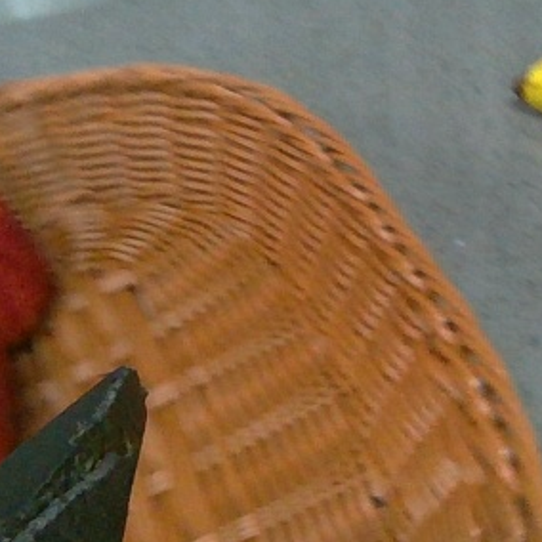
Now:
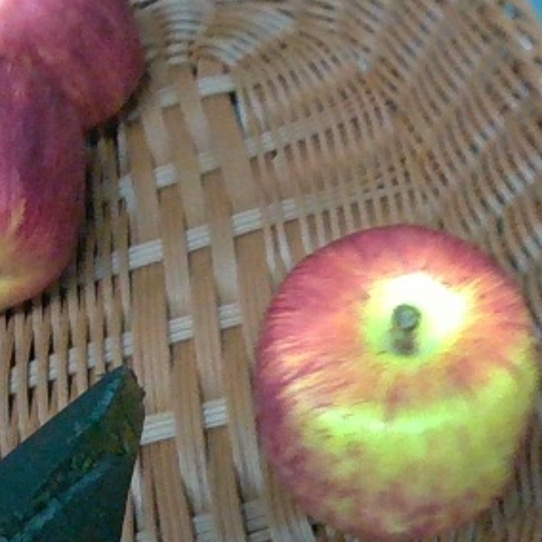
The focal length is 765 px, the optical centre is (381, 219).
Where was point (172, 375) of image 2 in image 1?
out of view
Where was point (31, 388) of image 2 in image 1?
out of view
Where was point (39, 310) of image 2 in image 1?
out of view
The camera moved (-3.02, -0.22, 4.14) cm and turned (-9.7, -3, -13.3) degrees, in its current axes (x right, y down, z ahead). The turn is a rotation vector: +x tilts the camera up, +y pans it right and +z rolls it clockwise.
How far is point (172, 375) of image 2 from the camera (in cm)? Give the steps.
In image 1: out of view, so can't triangulate
Depth by eye ≈ 22.5 cm
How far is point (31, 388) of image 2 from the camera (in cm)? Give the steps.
In image 1: out of view, so can't triangulate
Depth by eye ≈ 22.2 cm
